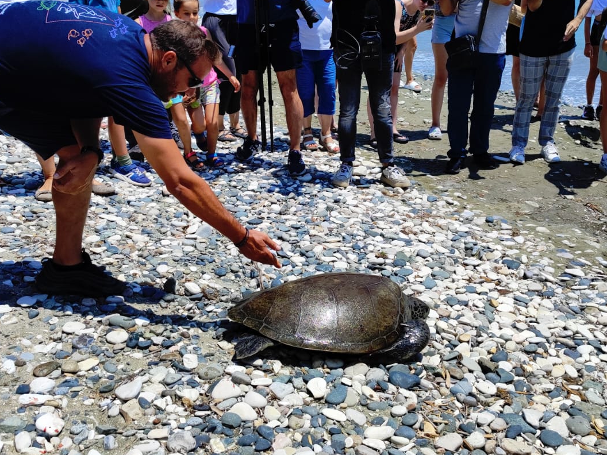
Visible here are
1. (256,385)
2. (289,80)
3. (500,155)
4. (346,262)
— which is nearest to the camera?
(256,385)

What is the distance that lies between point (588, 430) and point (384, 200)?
329 cm

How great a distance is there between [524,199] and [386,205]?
5.61 feet

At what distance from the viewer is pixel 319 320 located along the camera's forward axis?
131 inches

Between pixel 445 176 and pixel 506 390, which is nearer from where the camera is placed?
pixel 506 390

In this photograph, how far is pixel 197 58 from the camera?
9.87 ft

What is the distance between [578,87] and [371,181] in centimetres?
1049

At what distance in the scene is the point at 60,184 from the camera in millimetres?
3593

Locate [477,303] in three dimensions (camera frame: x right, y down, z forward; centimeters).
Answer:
(127, 55, 407)

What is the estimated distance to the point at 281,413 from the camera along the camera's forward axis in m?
3.02

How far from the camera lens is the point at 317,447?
2815 millimetres

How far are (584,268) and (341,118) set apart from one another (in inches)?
114

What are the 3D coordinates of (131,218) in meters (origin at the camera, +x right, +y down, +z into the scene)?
(-1.58, -0.09, 5.18)

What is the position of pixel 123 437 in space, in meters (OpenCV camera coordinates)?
(-0.88, 1.03, 2.80)

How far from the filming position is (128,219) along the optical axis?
5.14 meters

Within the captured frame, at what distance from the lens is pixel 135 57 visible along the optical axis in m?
2.98

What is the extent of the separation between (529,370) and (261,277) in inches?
76.3

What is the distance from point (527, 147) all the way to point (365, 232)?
414cm

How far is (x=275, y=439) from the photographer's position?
284cm

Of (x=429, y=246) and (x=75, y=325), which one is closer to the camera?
(x=75, y=325)

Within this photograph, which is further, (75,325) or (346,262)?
(346,262)

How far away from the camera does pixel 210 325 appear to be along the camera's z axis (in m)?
3.71

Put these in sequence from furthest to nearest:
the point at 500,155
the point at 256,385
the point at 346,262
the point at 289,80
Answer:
1. the point at 500,155
2. the point at 289,80
3. the point at 346,262
4. the point at 256,385
